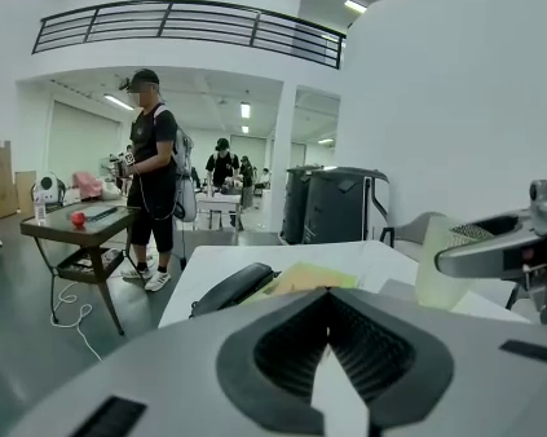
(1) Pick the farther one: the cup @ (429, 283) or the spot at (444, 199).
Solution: spot at (444, 199)
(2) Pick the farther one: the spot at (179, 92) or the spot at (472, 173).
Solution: spot at (179, 92)
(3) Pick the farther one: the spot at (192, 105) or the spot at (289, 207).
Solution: spot at (192, 105)
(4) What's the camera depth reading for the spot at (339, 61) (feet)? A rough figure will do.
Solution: 8
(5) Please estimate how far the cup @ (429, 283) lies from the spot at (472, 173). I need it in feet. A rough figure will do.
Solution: 4
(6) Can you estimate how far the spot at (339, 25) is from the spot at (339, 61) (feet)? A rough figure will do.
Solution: 5
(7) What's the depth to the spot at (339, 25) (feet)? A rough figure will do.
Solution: 10
